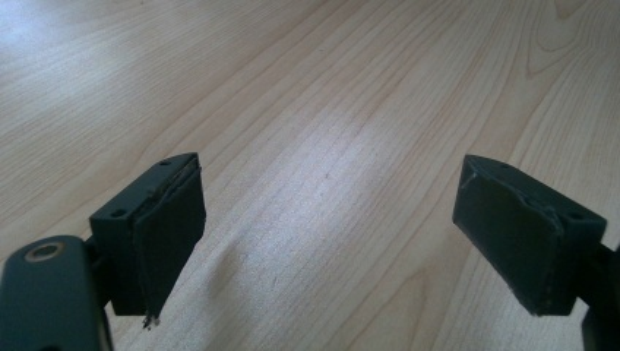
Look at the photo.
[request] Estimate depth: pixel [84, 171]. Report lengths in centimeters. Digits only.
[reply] 13.9
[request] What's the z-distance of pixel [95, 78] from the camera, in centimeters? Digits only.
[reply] 16.7
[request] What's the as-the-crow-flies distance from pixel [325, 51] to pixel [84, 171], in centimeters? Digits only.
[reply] 13.7
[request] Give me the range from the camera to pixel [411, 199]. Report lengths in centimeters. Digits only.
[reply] 13.9
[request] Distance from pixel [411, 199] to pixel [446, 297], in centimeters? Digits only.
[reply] 4.1
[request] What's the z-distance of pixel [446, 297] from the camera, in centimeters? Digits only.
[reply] 11.9
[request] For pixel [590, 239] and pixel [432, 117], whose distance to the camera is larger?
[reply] pixel [432, 117]
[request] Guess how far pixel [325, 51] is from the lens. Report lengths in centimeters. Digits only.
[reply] 18.5
